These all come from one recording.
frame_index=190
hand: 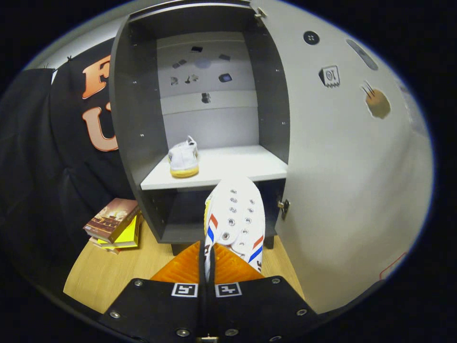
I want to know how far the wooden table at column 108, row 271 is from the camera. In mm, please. 293
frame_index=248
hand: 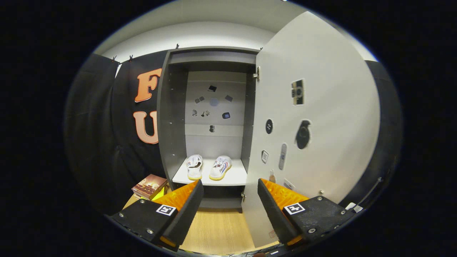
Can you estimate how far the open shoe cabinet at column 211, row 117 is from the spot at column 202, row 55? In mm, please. 401
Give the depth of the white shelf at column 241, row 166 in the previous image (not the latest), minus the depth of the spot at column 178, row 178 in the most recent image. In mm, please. -61
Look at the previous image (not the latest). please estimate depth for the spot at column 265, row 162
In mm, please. 420
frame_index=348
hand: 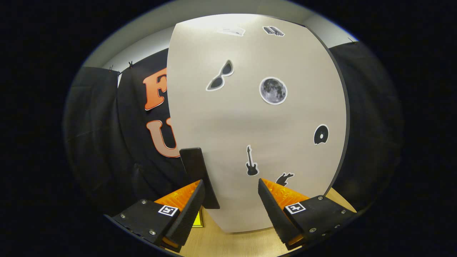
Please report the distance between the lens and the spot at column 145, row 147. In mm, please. 676
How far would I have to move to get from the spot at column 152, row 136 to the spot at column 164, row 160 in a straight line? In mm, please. 195
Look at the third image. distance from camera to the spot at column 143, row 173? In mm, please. 678
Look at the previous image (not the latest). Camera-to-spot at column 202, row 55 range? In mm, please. 374
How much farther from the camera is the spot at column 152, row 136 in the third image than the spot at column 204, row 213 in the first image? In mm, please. 164
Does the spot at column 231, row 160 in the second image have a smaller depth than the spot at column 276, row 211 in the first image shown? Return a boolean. False
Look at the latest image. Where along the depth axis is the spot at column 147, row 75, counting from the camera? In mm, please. 605
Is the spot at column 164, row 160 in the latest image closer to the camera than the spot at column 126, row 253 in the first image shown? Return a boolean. False
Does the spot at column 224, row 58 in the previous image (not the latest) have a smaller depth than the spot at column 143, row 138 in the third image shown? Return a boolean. True
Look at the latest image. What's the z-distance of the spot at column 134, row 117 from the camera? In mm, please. 638
